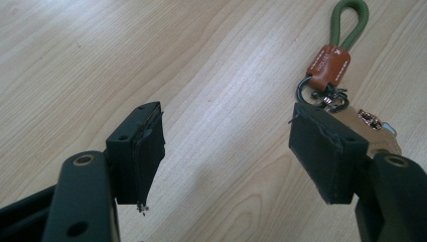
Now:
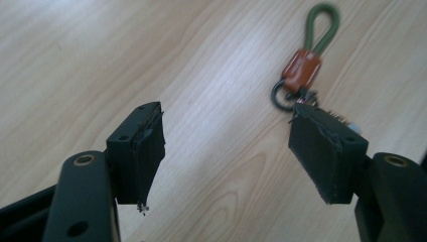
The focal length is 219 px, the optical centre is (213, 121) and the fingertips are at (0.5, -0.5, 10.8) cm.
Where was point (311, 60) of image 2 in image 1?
[339, 56]
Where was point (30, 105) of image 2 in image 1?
[49, 102]
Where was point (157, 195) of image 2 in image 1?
[176, 196]
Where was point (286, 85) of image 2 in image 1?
[312, 82]
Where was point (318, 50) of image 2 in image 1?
[346, 46]
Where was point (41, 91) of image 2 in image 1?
[60, 88]
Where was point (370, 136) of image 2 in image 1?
[407, 137]
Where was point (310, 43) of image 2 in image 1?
[337, 39]
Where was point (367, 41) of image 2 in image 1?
[398, 36]
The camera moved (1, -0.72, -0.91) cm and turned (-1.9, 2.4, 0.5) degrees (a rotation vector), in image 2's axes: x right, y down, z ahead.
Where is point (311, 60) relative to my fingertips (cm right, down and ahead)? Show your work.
Match in image 1: (339, 56)
Lens distortion: small
Without the rotation = (339, 56) rotated by (1.9, -2.4, -0.5) degrees = (328, 49)
Disparity in x = 328 - 311 = 17 px
Pixels from centre = 328 - 213 = 115 px
Depth = (focal length * move right - pixels from centre * move ahead) / disparity = (219 * 1 - 115 * (-0.91)) / 17 = (219 - (-104.65)) / 17 = 323.65 / 17 = 19.0 cm
Right of the camera = (x - centre x) * depth / focal length = (311 - 213) * 19.0 / 219 = 8.5 cm
Down from the camera = (y - centre y) * depth / focal length = (60 - 121) * 19.0 / 219 = -5.3 cm
From the fingertips = (right, down, depth) - fingertips = (8.5, -5.3, 19.0) - (0.5, -0.5, 10.8) = (8.0, -4.8, 8.2) cm
Would closing now pinch that exact spot? no
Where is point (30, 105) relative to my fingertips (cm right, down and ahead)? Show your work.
Match in image 1: (49, 102)
Lens distortion: small
Without the rotation = (49, 102) rotated by (1.9, -2.4, -0.5) degrees = (33, 95)
Disparity in y = 95 - 105 = -10 px
Pixels from centre = 95 - 121 = -26 px
Depth = (focal length * move down - pixels from centre * move ahead) / disparity = (219 * (-0.72) - (-26) * (-0.91)) / (-10) = (-157.68 - 23.66) / (-10) = -181.34 / (-10) = 18.1 cm
Right of the camera ≈ -15.3 cm
Down from the camera ≈ -1.3 cm
From the fingertips = (right, down, depth) - fingertips = (-15.3, -1.3, 18.1) - (0.5, -0.5, 10.8) = (-15.8, -0.8, 7.3) cm
Would closing now pinch that exact spot? no
